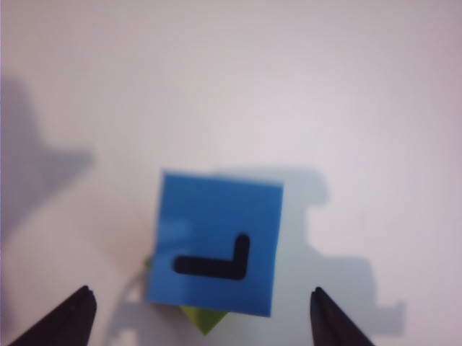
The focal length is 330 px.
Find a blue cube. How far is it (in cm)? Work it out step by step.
Position in the image: (219, 223)
Edge pixels: (208, 307), (224, 179)
Size in pixels = √((224 − 208)² + (307 − 179)²) = 129 px
Physical size ≈ 4.8 cm
Distance = focal length × physical size ÷ size in pixels = 330 × 4.8 ÷ 129 = 12.3 cm
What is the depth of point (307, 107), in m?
0.238
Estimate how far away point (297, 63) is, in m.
0.246
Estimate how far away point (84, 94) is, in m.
0.253
